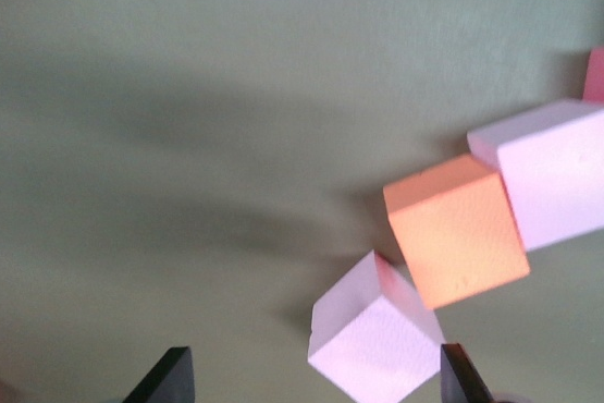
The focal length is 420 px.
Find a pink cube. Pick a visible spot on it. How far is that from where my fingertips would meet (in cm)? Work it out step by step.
Where the fingertips would meet: at (317, 350), depth ≈ 16.4 cm
Pink cube: at (376, 347), depth ≈ 23.5 cm
Ahead = object depth − fingertip depth = 23.5 − 16.4 = 7.1 cm
Right of the fingertips ≈ 2.8 cm
Down from the fingertips ≈ 2.5 cm
Total distance = √(ahead² + right² + down²) = √(7.1² + 2.8² + 2.5²) = 8.0 cm
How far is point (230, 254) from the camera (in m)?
0.289
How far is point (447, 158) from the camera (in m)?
0.270
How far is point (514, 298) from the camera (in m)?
0.296
